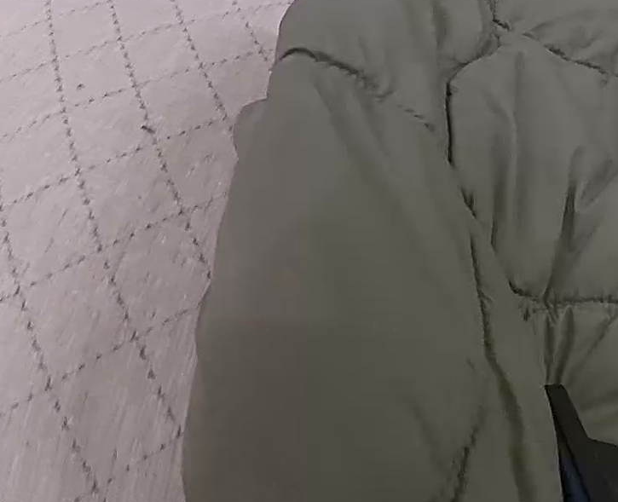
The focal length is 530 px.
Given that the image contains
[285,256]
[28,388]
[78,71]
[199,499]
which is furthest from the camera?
[78,71]

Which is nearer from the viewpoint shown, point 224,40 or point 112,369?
point 112,369

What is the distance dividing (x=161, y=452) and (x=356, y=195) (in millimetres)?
107

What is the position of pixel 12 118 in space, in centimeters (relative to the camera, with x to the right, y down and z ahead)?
(-13.0, -5.5, 19.5)

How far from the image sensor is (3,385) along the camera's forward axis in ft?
0.480

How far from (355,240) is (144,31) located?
0.664 feet

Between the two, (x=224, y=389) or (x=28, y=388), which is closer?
(x=224, y=389)

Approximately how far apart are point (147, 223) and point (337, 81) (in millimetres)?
103

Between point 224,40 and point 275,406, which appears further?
point 224,40

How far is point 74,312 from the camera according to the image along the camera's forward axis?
165 millimetres

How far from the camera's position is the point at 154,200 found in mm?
195

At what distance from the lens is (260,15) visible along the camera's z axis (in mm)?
264

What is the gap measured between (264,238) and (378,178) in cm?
2.5

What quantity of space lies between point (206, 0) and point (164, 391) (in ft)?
0.662

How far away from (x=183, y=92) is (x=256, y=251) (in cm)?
15.8

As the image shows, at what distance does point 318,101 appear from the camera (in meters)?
0.110

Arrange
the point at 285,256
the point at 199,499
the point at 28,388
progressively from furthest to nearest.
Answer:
the point at 28,388 > the point at 285,256 > the point at 199,499

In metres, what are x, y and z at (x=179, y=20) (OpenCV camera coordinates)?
(-0.072, -0.116, 0.247)

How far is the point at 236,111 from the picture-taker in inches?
8.92

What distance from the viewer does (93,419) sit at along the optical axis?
150 millimetres

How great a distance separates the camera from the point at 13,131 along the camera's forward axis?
0.192m

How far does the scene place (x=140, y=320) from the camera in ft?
0.561

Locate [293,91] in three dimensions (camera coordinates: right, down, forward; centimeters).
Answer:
(-0.4, -3.5, 11.4)
